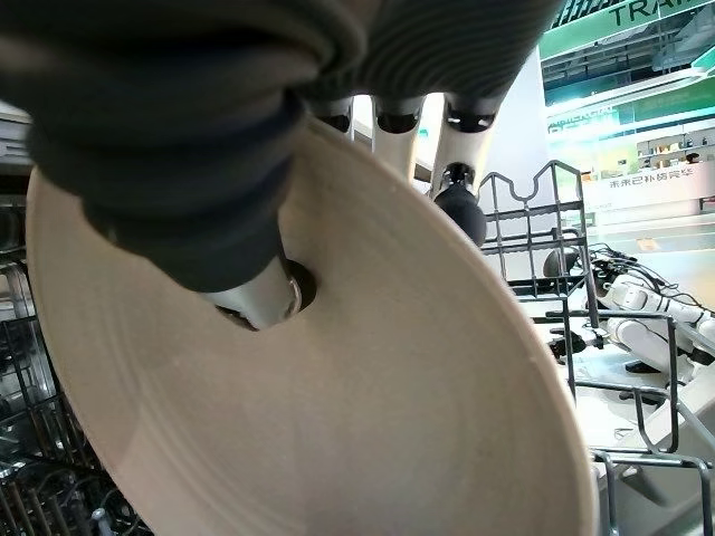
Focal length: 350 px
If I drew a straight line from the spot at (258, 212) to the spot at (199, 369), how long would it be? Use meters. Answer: Around 0.118 m, point to point.
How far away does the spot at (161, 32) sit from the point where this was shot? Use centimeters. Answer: I'd estimate 4.1 cm.
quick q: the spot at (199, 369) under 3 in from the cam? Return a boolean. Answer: false
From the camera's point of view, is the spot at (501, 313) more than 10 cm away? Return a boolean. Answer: false
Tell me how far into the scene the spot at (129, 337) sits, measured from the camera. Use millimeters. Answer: Estimated at 153 mm.
